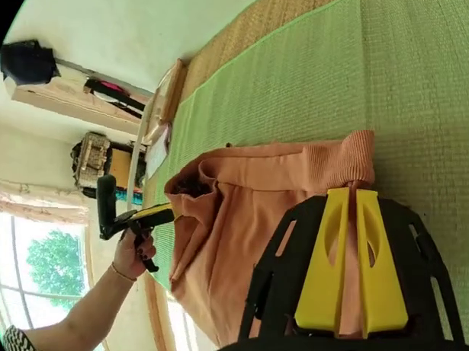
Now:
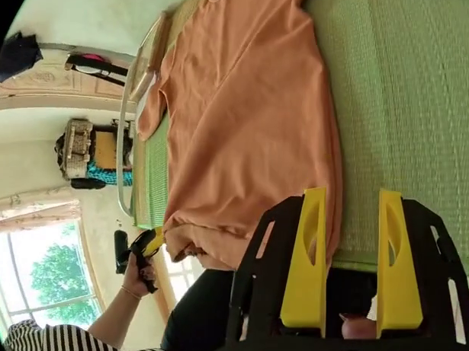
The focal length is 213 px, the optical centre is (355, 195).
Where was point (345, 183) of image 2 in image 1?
hidden
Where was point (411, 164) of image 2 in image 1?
hidden
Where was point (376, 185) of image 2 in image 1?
out of view
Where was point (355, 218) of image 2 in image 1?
out of view
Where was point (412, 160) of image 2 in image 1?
hidden
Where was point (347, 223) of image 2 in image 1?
out of view
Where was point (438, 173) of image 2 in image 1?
out of view
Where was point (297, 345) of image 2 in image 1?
on the gripper
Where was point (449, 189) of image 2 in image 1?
out of view
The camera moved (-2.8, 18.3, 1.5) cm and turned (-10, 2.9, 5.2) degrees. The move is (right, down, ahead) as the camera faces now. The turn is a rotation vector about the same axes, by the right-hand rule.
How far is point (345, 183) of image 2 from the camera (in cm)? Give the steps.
Match in image 1: hidden, so can't triangulate
Estimated depth ~ 27.2 cm
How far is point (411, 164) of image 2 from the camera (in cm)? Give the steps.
Match in image 1: hidden, so can't triangulate
Estimated depth ~ 24.0 cm
